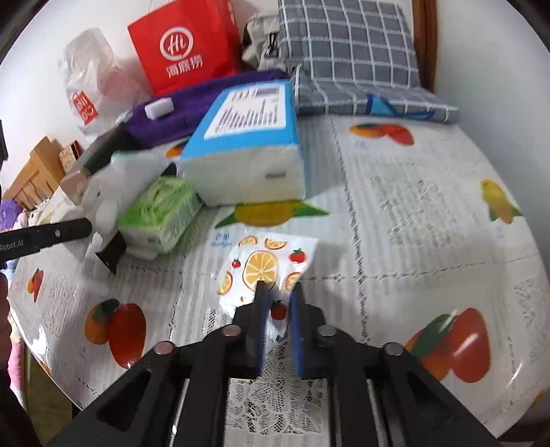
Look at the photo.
### the depth at the green tissue packet located at column 163, row 211? Report lengths in cm. Tell me briefly.
The depth is 15 cm.

### 6.1 cm — is the blue tissue pack located at column 248, row 143 closer than that to the camera? True or false?
false

### how far away is the orange-print sachet located at column 265, row 261 from the camera in this shot
Report lengths in cm. Tell me briefly.
Close to 14 cm.

### Please compute the straight-line distance between the spot at column 293, row 200 and the blue tissue pack located at column 248, row 143. Report lengths in cm. Tell me briefly.
Somewhere around 6 cm.

### Compare the depth of the spot at column 229, row 363 and the spot at column 129, row 259. Which is farther? Tell me briefly.
I'd go with the spot at column 129, row 259.

### What's farther from the viewpoint: the spot at column 370, row 331 or the spot at column 293, row 200? Tell me briefly.
I think the spot at column 293, row 200.

### Tell me the distance from the camera to the spot at column 268, row 66. Report lengths in cm. Tell me briefly.
Around 38 cm.

### How far off is the spot at column 331, row 164 from whoever took this picture? Report lengths in cm. Tell me briefly.
I'd say 20 cm.

